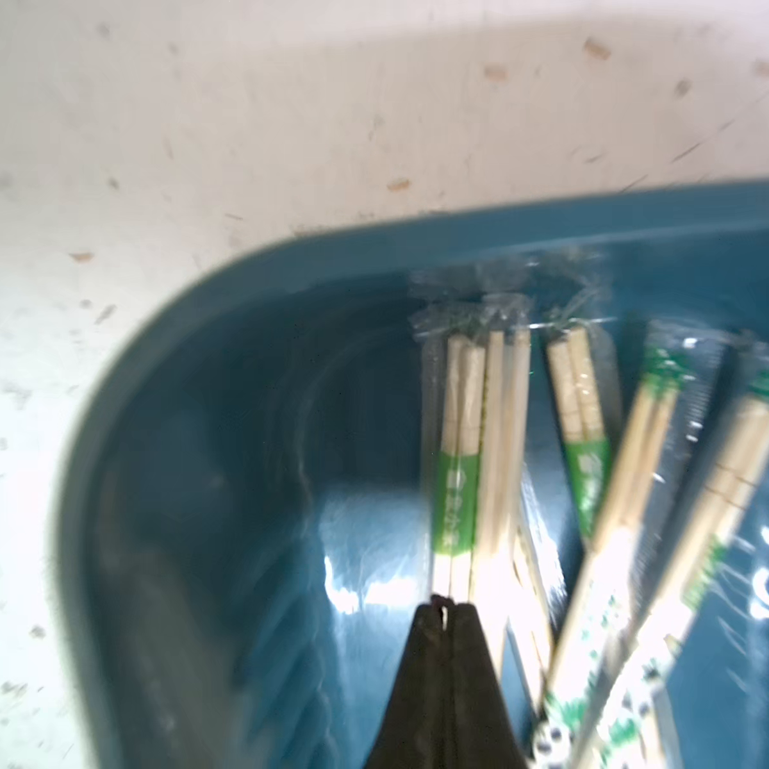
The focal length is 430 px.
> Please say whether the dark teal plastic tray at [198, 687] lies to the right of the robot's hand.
No.
